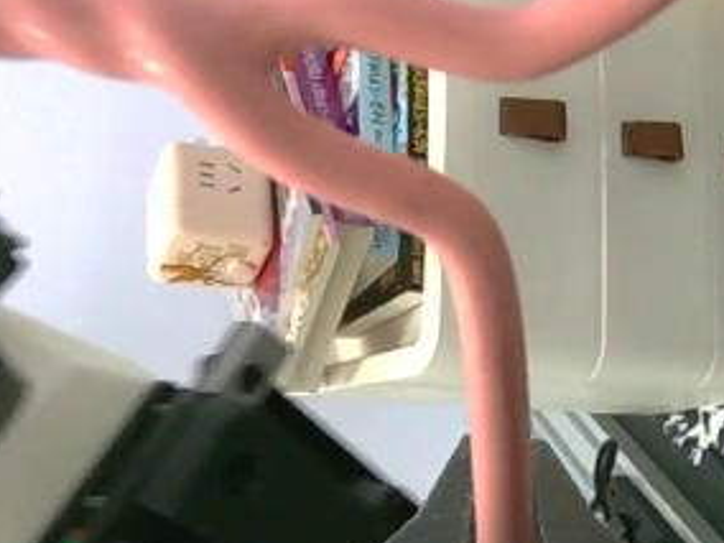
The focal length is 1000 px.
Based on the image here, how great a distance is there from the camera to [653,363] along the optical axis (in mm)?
537

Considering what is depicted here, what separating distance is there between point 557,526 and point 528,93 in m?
0.46

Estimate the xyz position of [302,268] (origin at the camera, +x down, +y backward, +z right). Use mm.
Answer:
(-1, -506, -28)

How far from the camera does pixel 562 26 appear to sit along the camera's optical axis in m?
0.09

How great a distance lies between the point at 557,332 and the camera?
516 mm

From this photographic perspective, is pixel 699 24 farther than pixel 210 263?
Yes

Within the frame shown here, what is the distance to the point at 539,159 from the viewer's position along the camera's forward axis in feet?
1.74

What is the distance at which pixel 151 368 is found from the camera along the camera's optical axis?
2.753 feet

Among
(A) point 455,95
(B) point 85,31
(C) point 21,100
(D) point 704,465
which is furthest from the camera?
(C) point 21,100

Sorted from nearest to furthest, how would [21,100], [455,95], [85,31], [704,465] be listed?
[85,31] < [455,95] < [704,465] < [21,100]

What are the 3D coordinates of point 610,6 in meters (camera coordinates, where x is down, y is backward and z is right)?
(-0.025, -0.092, 0.023)

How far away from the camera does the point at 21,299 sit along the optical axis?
0.79 metres

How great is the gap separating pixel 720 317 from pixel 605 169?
0.363 ft

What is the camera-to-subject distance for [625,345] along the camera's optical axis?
529mm

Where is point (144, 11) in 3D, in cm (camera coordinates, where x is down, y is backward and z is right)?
(-2.3, -9.5, -1.9)

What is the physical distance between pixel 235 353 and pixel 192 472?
27mm

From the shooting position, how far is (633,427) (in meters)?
0.75

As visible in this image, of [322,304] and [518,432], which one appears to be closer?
[518,432]

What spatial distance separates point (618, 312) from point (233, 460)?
386 millimetres

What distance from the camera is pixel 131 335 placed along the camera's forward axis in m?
0.82

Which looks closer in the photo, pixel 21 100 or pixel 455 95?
pixel 455 95

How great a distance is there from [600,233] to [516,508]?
0.45 meters
